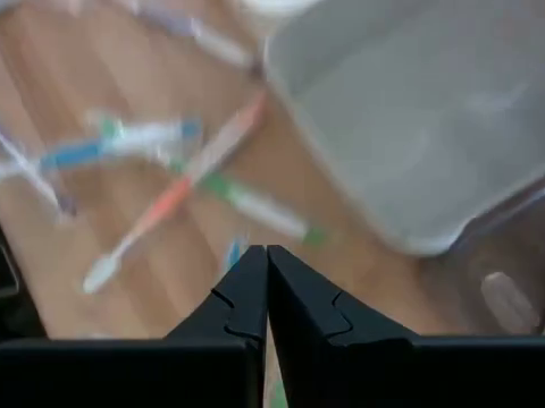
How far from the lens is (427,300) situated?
9.49 inches

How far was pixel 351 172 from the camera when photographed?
0.842 ft

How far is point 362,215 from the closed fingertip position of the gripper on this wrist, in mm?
154

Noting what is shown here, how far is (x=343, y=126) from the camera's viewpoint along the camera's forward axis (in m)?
0.261

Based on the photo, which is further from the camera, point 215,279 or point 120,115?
point 120,115

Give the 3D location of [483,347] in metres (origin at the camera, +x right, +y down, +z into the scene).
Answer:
(0.020, 0.014, 0.038)

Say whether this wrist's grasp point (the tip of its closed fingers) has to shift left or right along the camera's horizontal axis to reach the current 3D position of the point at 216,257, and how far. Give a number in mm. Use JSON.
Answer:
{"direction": "left", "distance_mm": 39}

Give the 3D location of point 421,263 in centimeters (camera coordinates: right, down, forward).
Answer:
(9.4, 3.8, 24.5)

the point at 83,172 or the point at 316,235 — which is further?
the point at 83,172

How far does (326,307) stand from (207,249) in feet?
0.639

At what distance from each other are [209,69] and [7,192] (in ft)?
0.620

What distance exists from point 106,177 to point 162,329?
0.120 metres

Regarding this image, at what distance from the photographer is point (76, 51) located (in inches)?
11.45

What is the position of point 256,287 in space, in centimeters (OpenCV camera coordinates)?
(-0.4, 1.7, 7.8)

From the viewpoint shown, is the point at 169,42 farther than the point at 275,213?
Yes

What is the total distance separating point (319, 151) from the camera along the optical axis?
0.259 meters

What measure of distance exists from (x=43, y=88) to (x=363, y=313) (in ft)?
1.060

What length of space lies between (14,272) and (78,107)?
0.448 ft

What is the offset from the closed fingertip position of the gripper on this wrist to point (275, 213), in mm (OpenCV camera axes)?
(1, -11, 145)

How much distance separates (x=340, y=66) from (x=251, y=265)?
0.216 m

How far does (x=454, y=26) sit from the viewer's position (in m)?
0.258

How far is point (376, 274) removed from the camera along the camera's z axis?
24.6 cm

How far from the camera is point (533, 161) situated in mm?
246

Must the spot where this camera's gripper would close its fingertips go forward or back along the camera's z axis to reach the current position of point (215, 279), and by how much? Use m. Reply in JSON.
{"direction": "forward", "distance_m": 0.144}

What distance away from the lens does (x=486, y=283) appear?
0.785 feet
